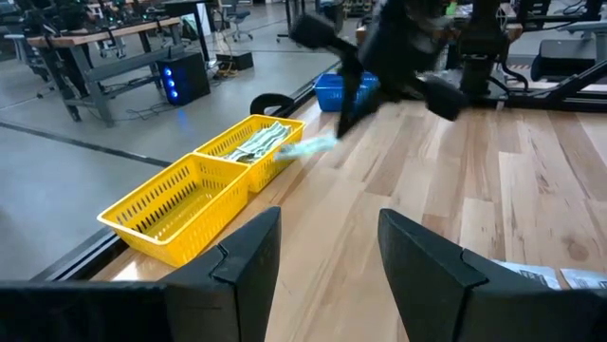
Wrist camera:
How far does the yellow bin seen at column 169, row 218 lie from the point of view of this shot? The depth is 0.416 meters.
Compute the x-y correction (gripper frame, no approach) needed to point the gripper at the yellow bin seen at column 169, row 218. It's 0.196 meters left and 0.143 meters down.
